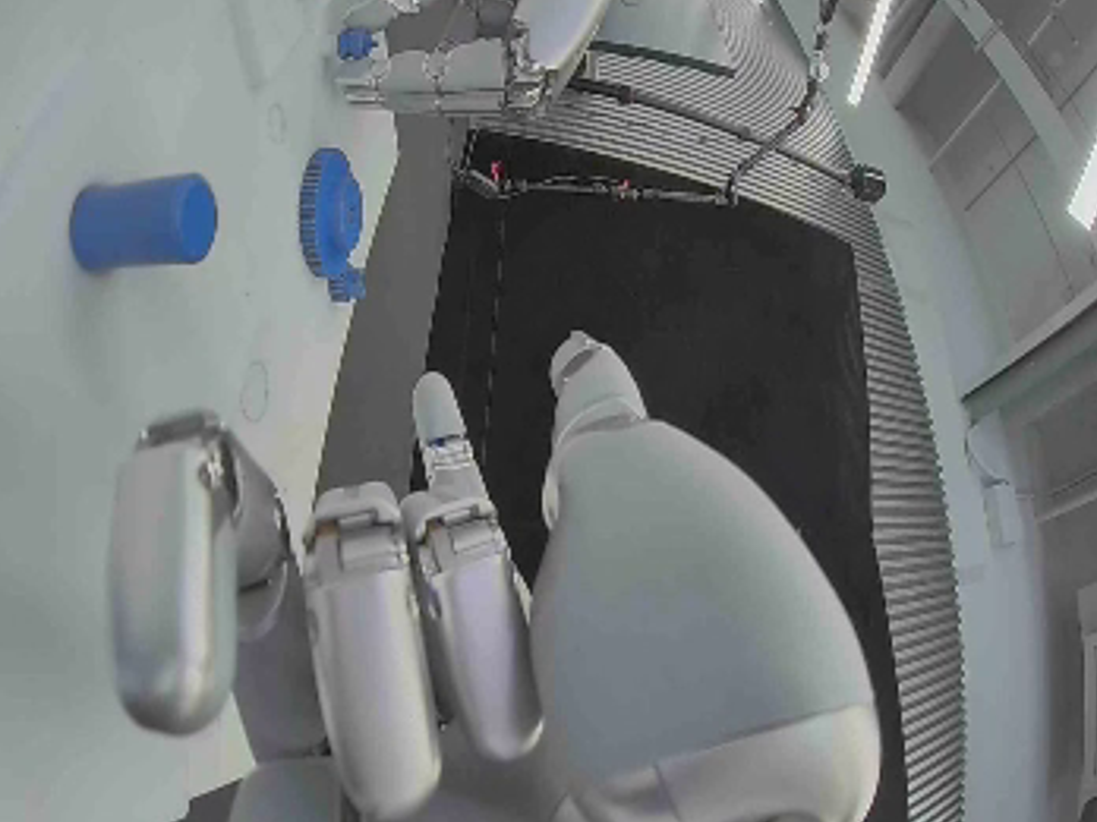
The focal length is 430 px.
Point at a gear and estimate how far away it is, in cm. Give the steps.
Pixel: (329, 218)
Edge pixels: (330, 149), (330, 288)
Span in the image = 288 - 149 = 139 px
Real span ≈ 6.6 cm
Distance from the camera = focal length × real span / span in the image = 430 × 6.6 / 139 = 20.4 cm
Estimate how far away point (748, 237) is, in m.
1.21
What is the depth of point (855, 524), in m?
1.16
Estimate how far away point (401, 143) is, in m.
0.36
